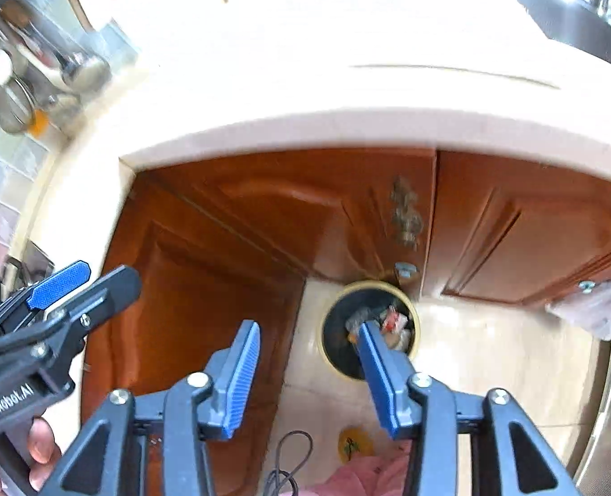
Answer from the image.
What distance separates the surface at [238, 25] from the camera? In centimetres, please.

28.4 cm

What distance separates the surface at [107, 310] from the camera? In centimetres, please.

9.9 cm

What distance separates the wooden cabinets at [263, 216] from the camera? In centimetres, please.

41.2 cm

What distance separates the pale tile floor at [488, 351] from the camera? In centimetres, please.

66.1 cm

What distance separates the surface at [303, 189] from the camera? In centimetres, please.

28.8 cm

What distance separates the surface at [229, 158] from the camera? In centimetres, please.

25.8 cm

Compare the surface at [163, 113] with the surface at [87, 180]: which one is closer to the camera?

the surface at [163, 113]

